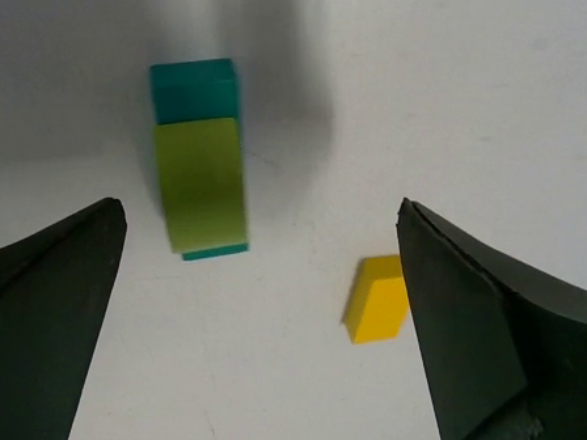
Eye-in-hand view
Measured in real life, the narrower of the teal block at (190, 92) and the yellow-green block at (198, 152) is the teal block.
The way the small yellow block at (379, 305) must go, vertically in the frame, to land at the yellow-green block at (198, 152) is up.
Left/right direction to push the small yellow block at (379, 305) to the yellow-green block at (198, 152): left.
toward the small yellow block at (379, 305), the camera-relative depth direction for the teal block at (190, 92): farther
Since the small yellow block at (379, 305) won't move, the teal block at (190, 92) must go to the right in the image to meet it.
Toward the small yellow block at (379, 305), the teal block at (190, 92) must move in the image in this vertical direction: down.
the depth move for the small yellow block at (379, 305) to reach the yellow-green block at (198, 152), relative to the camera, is closer
